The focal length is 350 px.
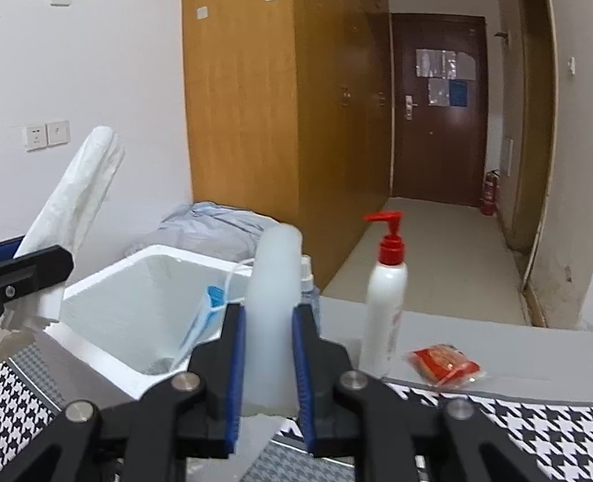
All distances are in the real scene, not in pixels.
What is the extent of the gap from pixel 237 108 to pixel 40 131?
846 mm

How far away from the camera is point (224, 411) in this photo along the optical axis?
73 millimetres

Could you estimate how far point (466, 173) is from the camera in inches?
135.24

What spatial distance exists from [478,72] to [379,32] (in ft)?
3.89

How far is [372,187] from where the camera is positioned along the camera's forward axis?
9.486 ft

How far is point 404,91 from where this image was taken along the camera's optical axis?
3.39m

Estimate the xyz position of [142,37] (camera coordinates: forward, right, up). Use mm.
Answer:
(1216, -644, 868)

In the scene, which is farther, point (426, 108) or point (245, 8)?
point (426, 108)

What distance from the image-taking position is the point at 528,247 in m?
2.36

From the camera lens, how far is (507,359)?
398 millimetres

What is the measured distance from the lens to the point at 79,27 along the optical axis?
931 mm

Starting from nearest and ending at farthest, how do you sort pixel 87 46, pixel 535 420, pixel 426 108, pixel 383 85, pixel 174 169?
pixel 535 420, pixel 87 46, pixel 174 169, pixel 383 85, pixel 426 108

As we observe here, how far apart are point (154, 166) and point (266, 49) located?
2.333 feet

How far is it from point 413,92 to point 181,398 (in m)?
3.87

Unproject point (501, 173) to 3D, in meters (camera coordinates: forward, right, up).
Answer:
(3.042, 2.064, 0.636)

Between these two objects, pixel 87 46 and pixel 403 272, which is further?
pixel 87 46

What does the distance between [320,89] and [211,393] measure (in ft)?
5.51

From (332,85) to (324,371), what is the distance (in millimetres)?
1847

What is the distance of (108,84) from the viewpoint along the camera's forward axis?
44.55 inches

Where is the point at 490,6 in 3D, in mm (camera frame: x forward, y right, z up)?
(2635, 2085, 2365)

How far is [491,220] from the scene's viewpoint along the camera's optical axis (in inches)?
123.21

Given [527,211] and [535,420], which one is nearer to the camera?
[535,420]

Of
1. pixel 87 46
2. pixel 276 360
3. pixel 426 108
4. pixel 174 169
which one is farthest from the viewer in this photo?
pixel 426 108
